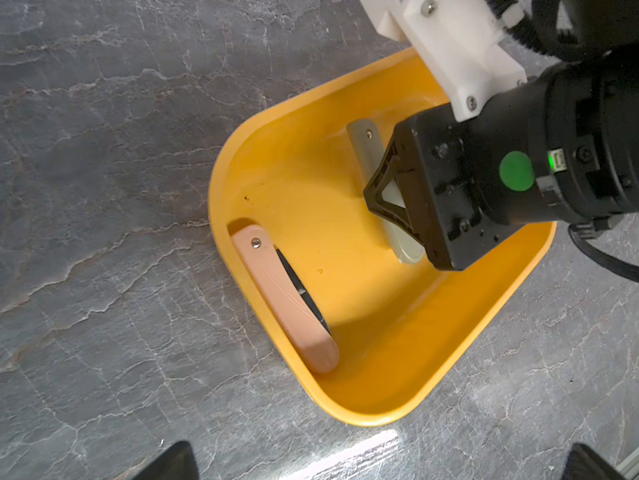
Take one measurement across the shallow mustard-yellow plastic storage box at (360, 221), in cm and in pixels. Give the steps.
Physical size ≈ 16.6 cm
Opposite edges: (269, 108), (464, 350)
Size in the image = √((464 - 269)² + (350 - 108)²) = 311 px
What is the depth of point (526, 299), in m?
0.372
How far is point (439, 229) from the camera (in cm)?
16.5
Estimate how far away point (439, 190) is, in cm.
16.4
